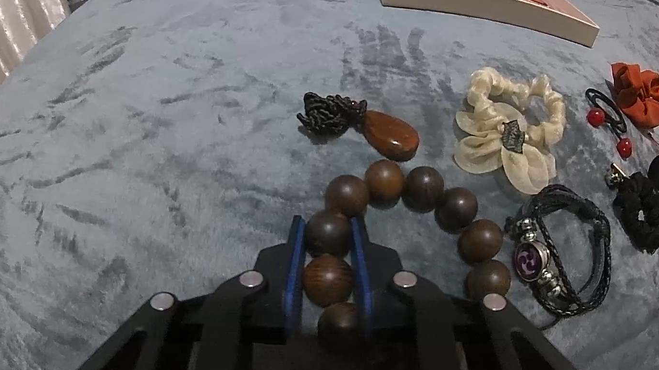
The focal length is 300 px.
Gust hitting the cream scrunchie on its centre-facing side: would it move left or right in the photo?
right
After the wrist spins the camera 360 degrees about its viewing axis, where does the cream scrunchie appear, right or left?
right
